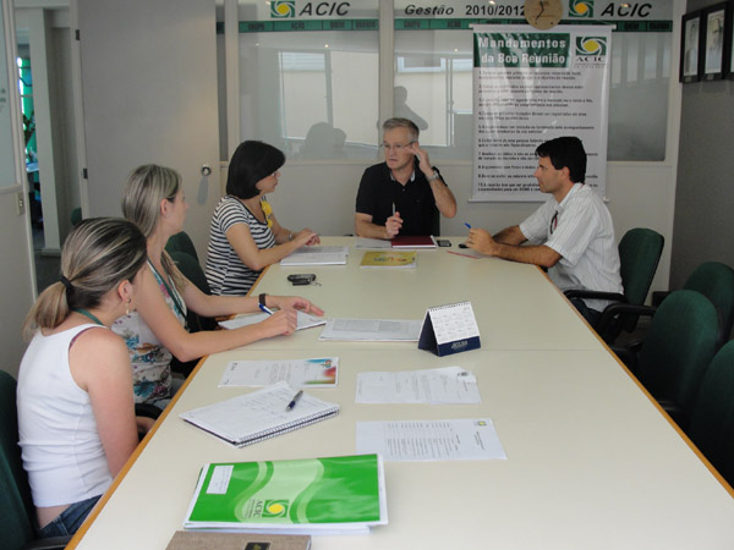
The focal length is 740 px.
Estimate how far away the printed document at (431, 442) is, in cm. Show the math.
Edge pixels: (355, 442), (499, 438)
True span across the line of sight ~ 31.5 cm
Apparent span = sqrt((499 - 355)**2 + (442 - 438)**2) = 144 px
Distance = focal length * true span / apparent span = 740 * 31.5 / 144 = 161.9 cm
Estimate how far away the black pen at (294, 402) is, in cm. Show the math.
Edge pixels: (303, 390), (287, 411)
True span across the line of sight ~ 6.3 cm
Apparent span = sqrt((303 - 287)**2 + (411 - 390)**2) = 26 px
Distance = focal length * true span / apparent span = 740 * 6.3 / 26 = 179.3 cm
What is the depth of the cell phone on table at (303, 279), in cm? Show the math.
Edge pixels: (287, 279), (316, 278)
True span across the line of sight ~ 12.3 cm
Apparent span = sqrt((316 - 287)**2 + (279 - 278)**2) = 29 px
Distance = focal length * true span / apparent span = 740 * 12.3 / 29 = 313.9 cm
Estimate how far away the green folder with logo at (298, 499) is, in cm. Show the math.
Edge pixels: (190, 502), (386, 492)
True span across the line of sight ~ 34.8 cm
Apparent span = sqrt((386 - 190)**2 + (502 - 492)**2) = 196 px
Distance = focal length * true span / apparent span = 740 * 34.8 / 196 = 131.4 cm
